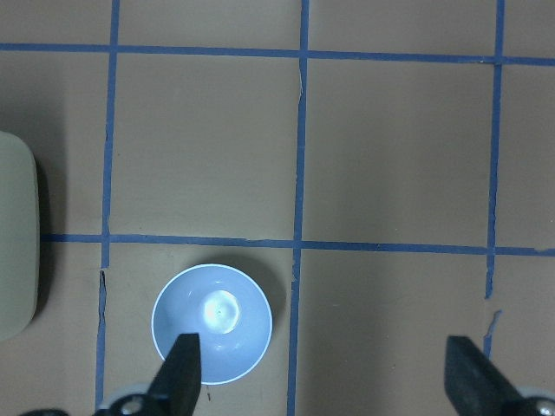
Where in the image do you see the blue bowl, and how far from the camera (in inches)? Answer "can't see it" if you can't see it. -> <212, 324>, 20 inches
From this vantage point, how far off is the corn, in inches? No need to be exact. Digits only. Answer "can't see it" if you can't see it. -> can't see it
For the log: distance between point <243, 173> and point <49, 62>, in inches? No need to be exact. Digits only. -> 11
